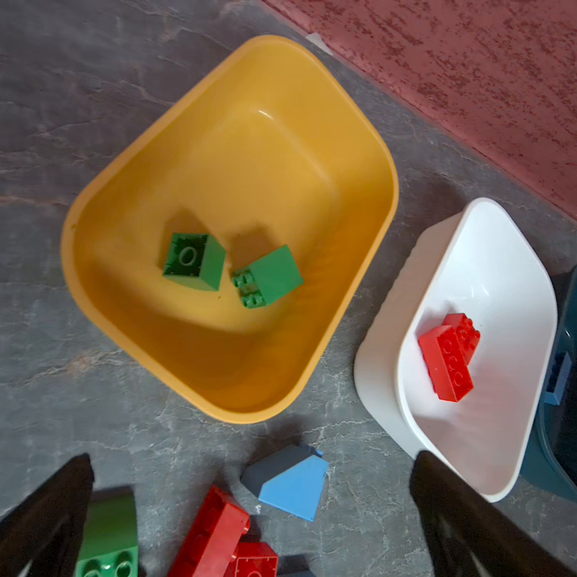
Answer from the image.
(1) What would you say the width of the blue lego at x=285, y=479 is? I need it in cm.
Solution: about 5.2 cm
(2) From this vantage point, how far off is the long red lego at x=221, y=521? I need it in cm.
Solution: about 20.4 cm
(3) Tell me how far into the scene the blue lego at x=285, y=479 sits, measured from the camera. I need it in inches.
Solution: about 8.9 in
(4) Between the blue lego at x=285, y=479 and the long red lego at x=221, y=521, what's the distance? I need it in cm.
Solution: about 5.0 cm
